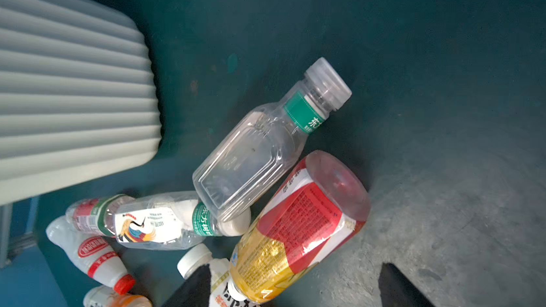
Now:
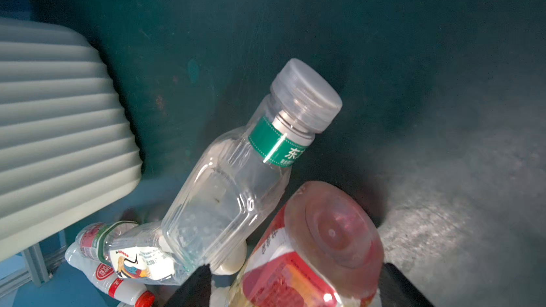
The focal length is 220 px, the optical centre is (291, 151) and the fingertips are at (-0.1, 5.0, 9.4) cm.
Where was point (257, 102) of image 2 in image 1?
[288, 87]
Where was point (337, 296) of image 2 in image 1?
[341, 216]
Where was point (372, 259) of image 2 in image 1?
[363, 204]
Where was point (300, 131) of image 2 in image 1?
[322, 106]
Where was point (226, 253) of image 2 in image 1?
[241, 209]
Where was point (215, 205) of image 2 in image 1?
[250, 153]
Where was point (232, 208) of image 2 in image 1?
[264, 157]
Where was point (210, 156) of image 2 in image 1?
[250, 119]
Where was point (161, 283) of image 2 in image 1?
[163, 248]
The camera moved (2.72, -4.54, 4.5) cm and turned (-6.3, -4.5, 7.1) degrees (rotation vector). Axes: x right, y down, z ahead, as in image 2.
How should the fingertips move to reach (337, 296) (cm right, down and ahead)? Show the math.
Same point in image 1: (341, 216)
Lens distortion: small
Without the rotation = (341, 216) rotated by (6.3, 4.5, -7.1) degrees = (364, 184)
Parallax in y = 184 - 296 = -112 px
Pixels from centre = 184 - 151 = 33 px
Depth = (focal length * move down - pixels from centre * move ahead) / parallax = (220 * (-4.54) - 33 * 4.5) / (-112) = (-998.8 - 148.5) / (-112) = -1147.3 / (-112) = 10.2 cm
Right of the camera ≈ 2.1 cm
Down from the camera ≈ 6.3 cm
Offset = (right, down, depth) - fingertips = (2.1, 6.3, 10.2) - (-0.1, 5.0, 9.4) = (2.2, 1.3, 0.8) cm
Is that point where the fingertips would close? maybe
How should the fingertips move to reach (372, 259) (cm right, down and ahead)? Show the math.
Same point in image 1: (363, 204)
Lens distortion: small
Without the rotation = (363, 204) rotated by (6.3, 4.5, -7.1) degrees = (386, 170)
Parallax in y = 170 - 259 = -89 px
Pixels from centre = 170 - 151 = 19 px
Depth = (focal length * move down - pixels from centre * move ahead) / parallax = (220 * (-4.54) - 19 * 4.5) / (-89) = (-998.8 - 85.5) / (-89) = -1084.3 / (-89) = 12.2 cm
Right of the camera ≈ 4.4 cm
Down from the camera ≈ 5.6 cm
Offset = (right, down, depth) - fingertips = (4.4, 5.6, 12.2) - (-0.1, 5.0, 9.4) = (4.5, 0.6, 2.8) cm
Is that point where the fingertips would close? no
